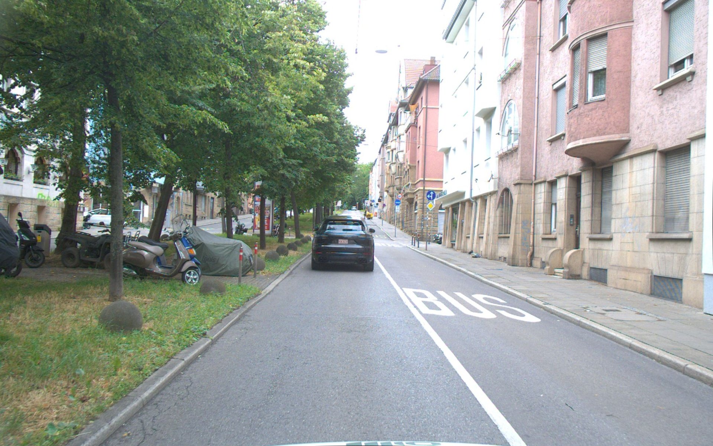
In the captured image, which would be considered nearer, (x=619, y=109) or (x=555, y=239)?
(x=619, y=109)

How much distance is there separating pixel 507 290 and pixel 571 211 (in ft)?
19.1

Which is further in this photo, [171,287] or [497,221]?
[497,221]

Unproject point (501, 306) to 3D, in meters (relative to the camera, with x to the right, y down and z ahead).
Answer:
(2.80, 1.68, 12.09)

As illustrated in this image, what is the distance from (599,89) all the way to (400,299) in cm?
911

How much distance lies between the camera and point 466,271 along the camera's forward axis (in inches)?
824

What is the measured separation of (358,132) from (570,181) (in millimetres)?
15384

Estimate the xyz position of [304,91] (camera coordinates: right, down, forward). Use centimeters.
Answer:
(-191, -403, 1980)

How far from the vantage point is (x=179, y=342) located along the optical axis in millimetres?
6803

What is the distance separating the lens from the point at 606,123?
16.1 metres

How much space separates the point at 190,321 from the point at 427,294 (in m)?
6.66

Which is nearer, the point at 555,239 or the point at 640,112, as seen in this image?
the point at 640,112

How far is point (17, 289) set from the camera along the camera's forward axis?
957 cm

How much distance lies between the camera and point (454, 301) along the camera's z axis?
12.3 meters

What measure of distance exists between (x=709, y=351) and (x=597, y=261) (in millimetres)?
9856

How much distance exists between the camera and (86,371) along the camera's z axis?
5181 millimetres

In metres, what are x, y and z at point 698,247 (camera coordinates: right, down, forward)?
(7.01, 0.56, 12.50)

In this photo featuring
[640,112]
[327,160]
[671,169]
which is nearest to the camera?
[671,169]

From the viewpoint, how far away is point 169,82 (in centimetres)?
995

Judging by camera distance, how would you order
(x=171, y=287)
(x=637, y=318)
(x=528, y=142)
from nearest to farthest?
(x=637, y=318), (x=171, y=287), (x=528, y=142)

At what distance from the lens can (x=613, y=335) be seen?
368 inches

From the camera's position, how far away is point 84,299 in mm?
9128

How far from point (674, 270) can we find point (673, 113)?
3.40m
